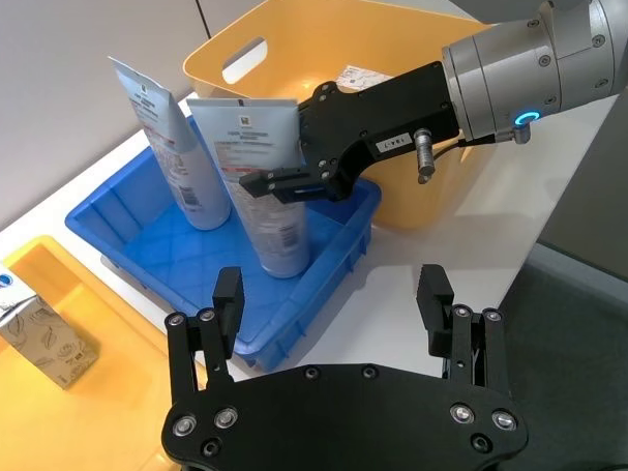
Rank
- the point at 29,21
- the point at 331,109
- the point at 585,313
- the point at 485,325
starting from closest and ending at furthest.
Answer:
the point at 485,325
the point at 331,109
the point at 29,21
the point at 585,313

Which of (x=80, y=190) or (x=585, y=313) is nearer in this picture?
(x=80, y=190)

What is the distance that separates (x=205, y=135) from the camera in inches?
10.06

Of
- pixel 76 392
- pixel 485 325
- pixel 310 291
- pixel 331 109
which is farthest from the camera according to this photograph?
pixel 76 392

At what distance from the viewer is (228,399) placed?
113 mm

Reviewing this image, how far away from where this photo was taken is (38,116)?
42.8 centimetres

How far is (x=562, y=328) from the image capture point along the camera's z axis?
980 millimetres

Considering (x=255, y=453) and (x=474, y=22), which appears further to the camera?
(x=474, y=22)

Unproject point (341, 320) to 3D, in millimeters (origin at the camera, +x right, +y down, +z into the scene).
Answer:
(24, 72, 349)

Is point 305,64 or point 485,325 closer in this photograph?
point 485,325

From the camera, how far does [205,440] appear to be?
103 millimetres

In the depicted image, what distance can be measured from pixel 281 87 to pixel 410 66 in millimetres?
167

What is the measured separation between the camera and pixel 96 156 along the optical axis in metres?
0.516

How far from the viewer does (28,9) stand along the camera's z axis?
37.2cm

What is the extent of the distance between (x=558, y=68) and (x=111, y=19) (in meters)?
0.441

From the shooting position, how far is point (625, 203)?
0.874 meters

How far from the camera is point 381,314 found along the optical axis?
348 millimetres

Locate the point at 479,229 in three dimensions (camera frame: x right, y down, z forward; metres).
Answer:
(0.159, -0.006, 0.389)

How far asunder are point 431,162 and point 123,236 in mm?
333

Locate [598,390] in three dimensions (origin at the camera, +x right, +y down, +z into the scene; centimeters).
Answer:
(63.0, 34.4, 88.8)

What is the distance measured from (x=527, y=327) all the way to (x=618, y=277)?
299 mm

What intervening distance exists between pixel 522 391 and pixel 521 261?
0.680m

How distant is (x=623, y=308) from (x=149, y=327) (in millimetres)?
1148
